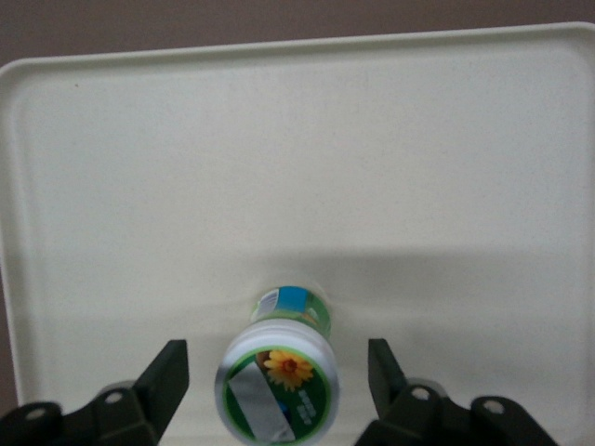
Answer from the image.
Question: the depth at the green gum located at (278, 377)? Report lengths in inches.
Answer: ~5.9 in.

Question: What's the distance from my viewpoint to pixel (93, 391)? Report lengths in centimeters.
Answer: ~24.1 cm.

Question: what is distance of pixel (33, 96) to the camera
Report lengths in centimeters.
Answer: ~22.5 cm.

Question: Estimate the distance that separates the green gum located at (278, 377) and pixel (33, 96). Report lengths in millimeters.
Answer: ~229 mm.

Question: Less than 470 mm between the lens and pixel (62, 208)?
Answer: Yep.

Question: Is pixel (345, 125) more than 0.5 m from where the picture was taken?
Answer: Nope.

